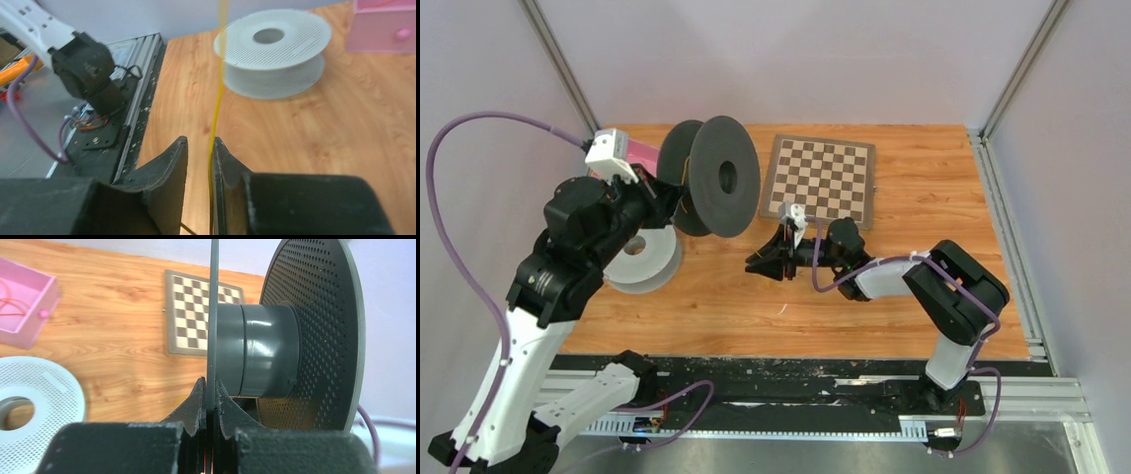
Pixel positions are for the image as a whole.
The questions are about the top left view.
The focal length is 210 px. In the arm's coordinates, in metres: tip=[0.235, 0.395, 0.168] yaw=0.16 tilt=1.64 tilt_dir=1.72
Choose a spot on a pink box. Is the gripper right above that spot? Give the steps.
Pink box: pixel (383, 27)
Going straight down, the gripper lands at: (225, 215)
Gap right in the image ≈ 0.285 m
Gap up in the image ≈ 0.258 m
Image right, in the arm's axes = (cos(yaw), sin(yaw)) = (cos(0.16), sin(0.16)) = (0.987, 0.159)
Image up, in the arm's axes = (-sin(yaw), cos(yaw)) = (-0.159, 0.987)
Move = gap right × image right + gap up × image up = 0.285 × (0.987, 0.159) + 0.258 × (-0.159, 0.987) = (0.240, 0.300) m
New position = tip + move = (0.235, 0.395) + (0.240, 0.300) = (0.475, 0.695) m
Length of the move = √(0.240² + 0.300²) = 0.384 m
Lined up (within 0.02 m)? 0.384 ≥ 0.02, so no
